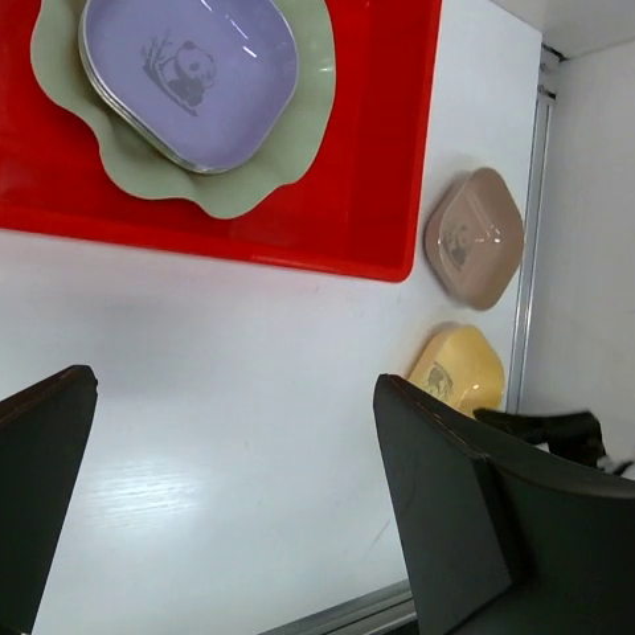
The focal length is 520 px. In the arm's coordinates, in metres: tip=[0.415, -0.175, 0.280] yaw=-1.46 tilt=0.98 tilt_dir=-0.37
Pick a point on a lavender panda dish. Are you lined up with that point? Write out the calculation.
Lavender panda dish: at (197, 73)
Spot straight below the gripper: (35, 326)
Error right in the picture ≈ 0.114 m
Error up in the picture ≈ 0.193 m
Picture right, in the arm's axes = (cos(yaw), sin(yaw)) = (cos(-1.46), sin(-1.46)) = (0.111, -0.994)
Picture up, in the arm's axes = (-sin(yaw), cos(yaw)) = (0.994, 0.111)
Move = error right * picture right + error up * picture up = 0.114 * (0.111, -0.994) + 0.193 * (0.994, 0.111) = (0.204, -0.092) m
New position = tip + move = (0.415, -0.175) + (0.204, -0.092) = (0.619, -0.267) m
Distance to move = sqrt(0.204^2 + (-0.092)^2) = 0.224 m
Lined up (within 0.02 m)? 0.224 >= 0.02, so no
